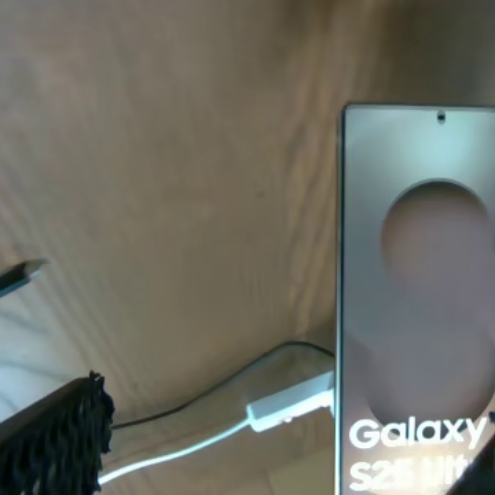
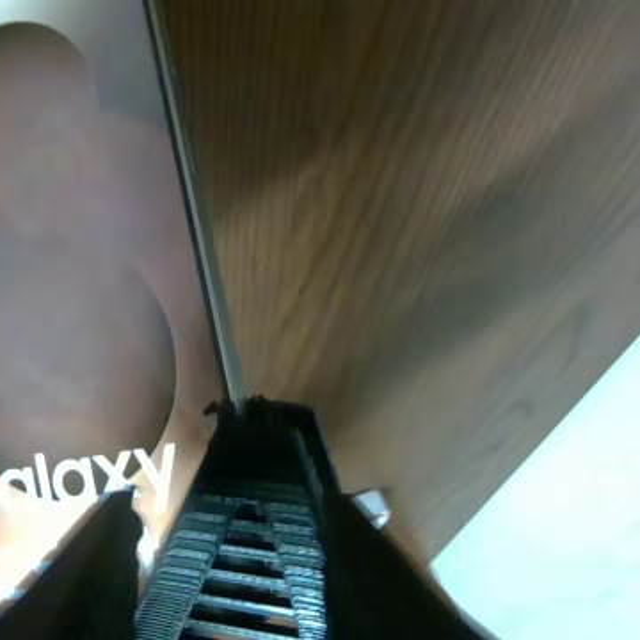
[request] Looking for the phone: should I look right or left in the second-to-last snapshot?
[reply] right
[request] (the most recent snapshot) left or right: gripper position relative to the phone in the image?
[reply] right
